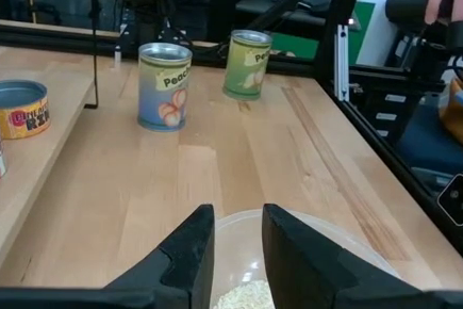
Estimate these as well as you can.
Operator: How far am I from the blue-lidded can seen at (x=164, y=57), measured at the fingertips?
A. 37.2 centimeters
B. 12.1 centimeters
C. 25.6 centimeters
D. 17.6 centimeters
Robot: A
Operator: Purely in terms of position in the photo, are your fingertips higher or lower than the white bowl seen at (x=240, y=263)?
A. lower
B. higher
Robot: B
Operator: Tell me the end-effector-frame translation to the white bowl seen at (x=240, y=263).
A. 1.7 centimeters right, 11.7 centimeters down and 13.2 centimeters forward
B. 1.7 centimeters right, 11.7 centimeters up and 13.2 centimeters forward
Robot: A
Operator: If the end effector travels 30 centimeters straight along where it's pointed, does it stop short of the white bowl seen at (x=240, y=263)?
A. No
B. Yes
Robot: A
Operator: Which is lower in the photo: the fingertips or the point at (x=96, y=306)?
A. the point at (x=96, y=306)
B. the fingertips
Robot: A
